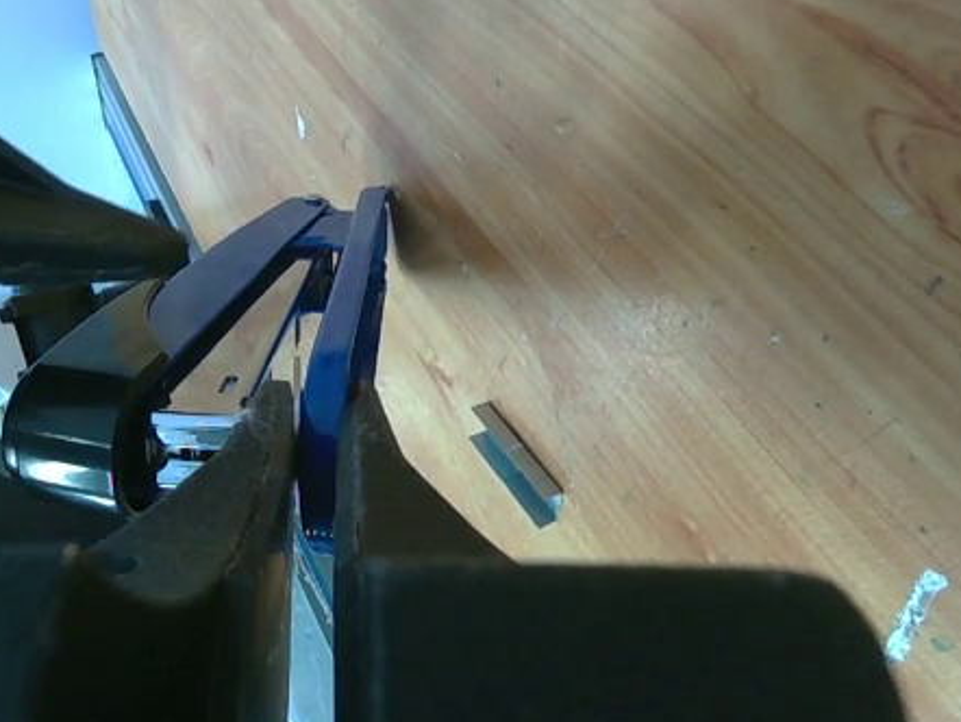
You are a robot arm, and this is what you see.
Depth to the stapler at pixel (355, 329), please. Answer in a sentence.
Answer: The camera sees the stapler at pixel (355, 329) at a depth of 15.3 cm.
How much lateral travel brings the tool tip in line with the stapler at pixel (355, 329)? Answer in a sentence.
Answer: Seen from the wrist camera, the stapler at pixel (355, 329) is offset from the fingertips by 0.5 cm to the right.
